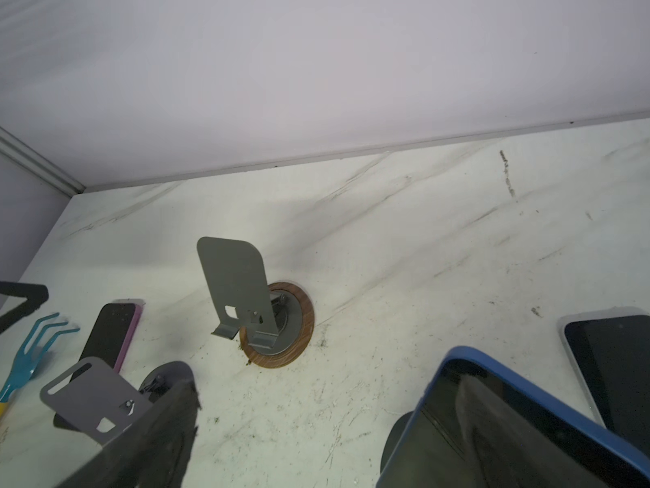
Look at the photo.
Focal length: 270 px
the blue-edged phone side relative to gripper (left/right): Right
